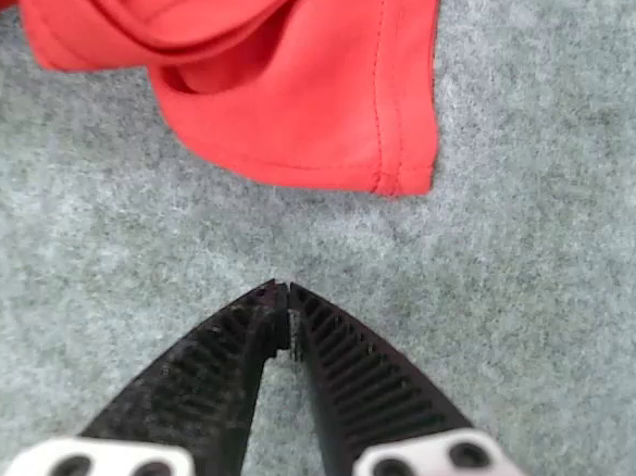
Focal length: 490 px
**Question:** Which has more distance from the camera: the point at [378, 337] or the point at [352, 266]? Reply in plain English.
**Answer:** Comparing how far the point at [352, 266] and the point at [378, 337] are from the camera, the farther is the point at [352, 266].

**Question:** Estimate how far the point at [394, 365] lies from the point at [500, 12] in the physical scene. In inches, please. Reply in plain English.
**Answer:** The distance of the point at [500, 12] from the point at [394, 365] is about 4 inches.

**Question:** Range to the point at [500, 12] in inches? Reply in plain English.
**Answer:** In camera coordinates, the point at [500, 12] has a depth of 6 inches.

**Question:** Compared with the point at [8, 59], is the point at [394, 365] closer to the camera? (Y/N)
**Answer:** Y

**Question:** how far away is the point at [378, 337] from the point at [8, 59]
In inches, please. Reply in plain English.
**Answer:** In the real scene, the point at [8, 59] and the point at [378, 337] are separated by 5 inches, point to point.

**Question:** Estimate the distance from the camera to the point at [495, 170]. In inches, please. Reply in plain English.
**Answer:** Relative to the camera, the point at [495, 170] sits at a depth of 6 inches.

